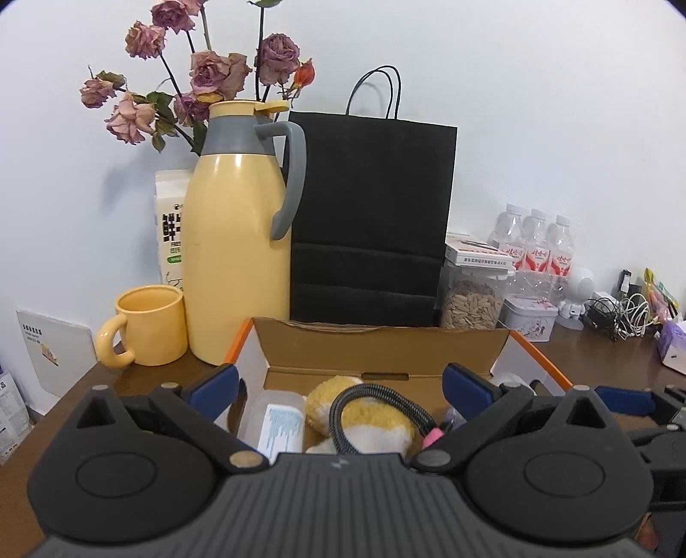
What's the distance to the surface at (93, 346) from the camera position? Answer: 26.6 in
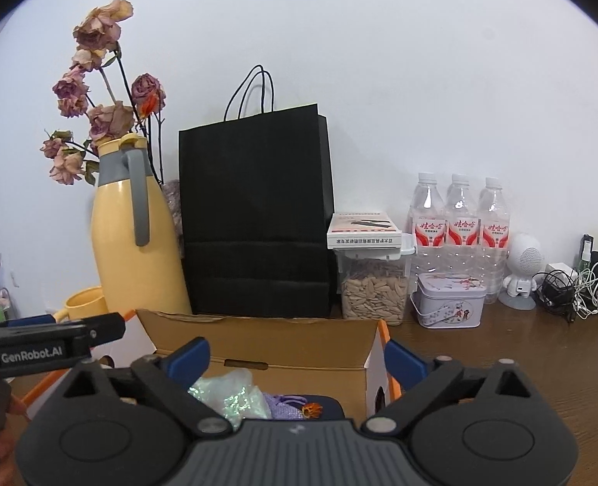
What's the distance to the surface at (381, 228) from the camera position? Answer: 14.8 in
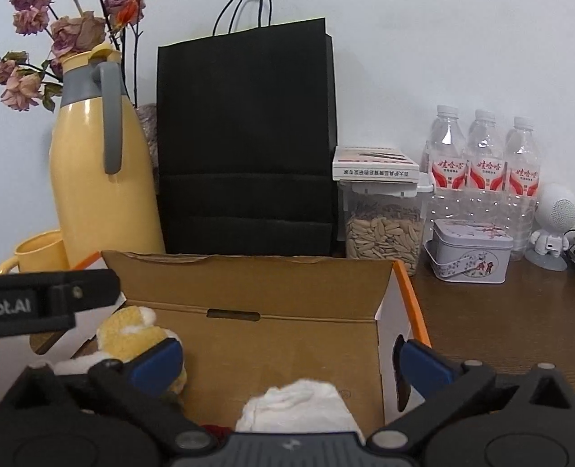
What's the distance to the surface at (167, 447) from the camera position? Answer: 2.0 in
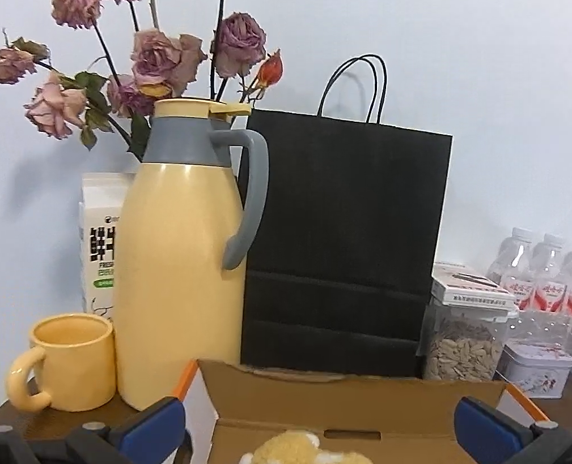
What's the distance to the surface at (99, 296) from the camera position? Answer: 18.3 in
